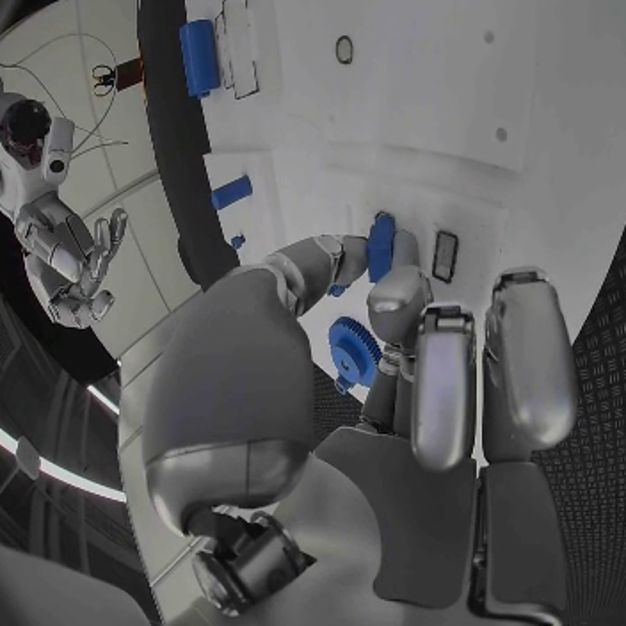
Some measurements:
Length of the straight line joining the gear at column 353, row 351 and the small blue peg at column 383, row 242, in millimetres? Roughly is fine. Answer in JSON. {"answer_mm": 99}
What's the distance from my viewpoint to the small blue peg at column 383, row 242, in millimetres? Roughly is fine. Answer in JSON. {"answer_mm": 114}
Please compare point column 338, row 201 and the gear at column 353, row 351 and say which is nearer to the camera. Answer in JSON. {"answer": "point column 338, row 201"}
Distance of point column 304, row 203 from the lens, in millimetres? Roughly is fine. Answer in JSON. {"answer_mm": 180}
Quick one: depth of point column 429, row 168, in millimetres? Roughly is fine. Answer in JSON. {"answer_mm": 96}
